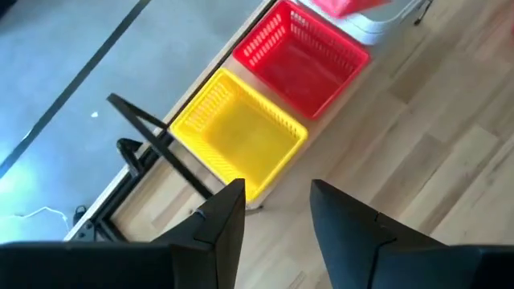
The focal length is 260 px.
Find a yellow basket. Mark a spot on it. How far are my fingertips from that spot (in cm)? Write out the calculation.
Where the fingertips would meet: at (283, 192), depth ≈ 11.0 cm
Yellow basket: at (243, 136), depth ≈ 39.5 cm
Ahead = object depth - fingertip depth = 39.5 - 11.0 = 28.5 cm
Right of the fingertips ≈ -3.3 cm
Down from the fingertips ≈ -3.4 cm
Total distance = √(ahead² + right² + down²) = √(28.5² + (-3.3)² + (-3.4)²) = 28.9 cm
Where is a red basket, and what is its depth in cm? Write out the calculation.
Pixel: (306, 59)
Edges: (273, 88), (327, 25)
Size in the image = √((327 - 273)² + (88 - 25)²) = 83 px
True size ≈ 12.1 cm
Depth = focal length × true size / size in the image = 260 × 12.1 / 83 = 37.9 cm
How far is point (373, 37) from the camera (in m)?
0.32
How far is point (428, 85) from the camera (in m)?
0.40
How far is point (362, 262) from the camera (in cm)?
6.6
